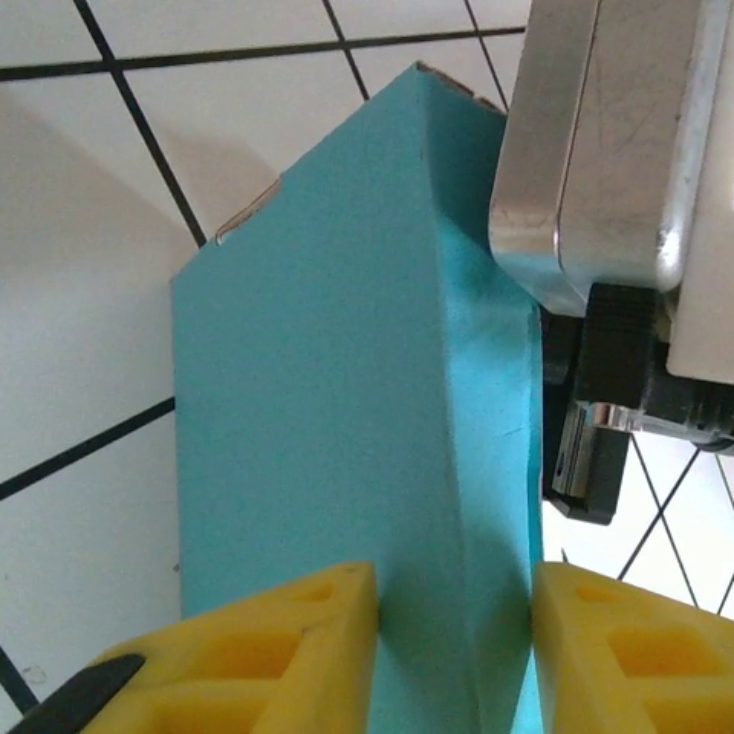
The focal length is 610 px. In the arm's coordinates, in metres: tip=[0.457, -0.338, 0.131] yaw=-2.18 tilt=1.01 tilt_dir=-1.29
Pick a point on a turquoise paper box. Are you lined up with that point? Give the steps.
Turquoise paper box: at (358, 347)
Where the gripper would land if it went straight down: (451, 590)
Error right in the picture ≈ -0.010 m
Error up in the picture ≈ 0.039 m
Picture right, in the arm's axes = (cos(yaw), sin(yaw)) = (cos(-2.18), sin(-2.18)) = (-0.572, -0.820)
Picture up, in the arm's axes = (-sin(yaw), cos(yaw)) = (0.820, -0.572)
Move = error right × picture right + error up × picture up = -0.010 × (-0.572, -0.820) + 0.039 × (0.820, -0.572) = (0.038, -0.014) m
Target = tip + move = (0.457, -0.338) + (0.038, -0.014) = (0.495, -0.352) m
Distance to move = √(0.038² + (-0.014)²) = 0.040 m
Lined up (within 0.02 m)? 0.040 ≥ 0.02, so no
